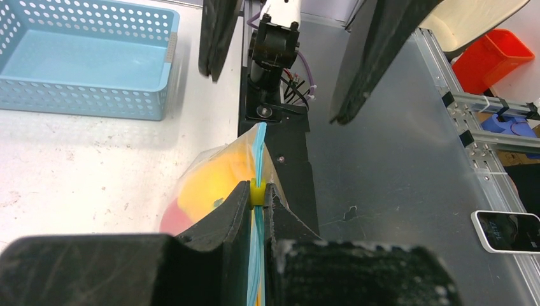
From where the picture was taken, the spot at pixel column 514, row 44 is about 196 centimeters away.
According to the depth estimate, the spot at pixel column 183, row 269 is 4 centimeters from the camera.
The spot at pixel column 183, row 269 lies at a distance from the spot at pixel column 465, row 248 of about 59 centimeters.
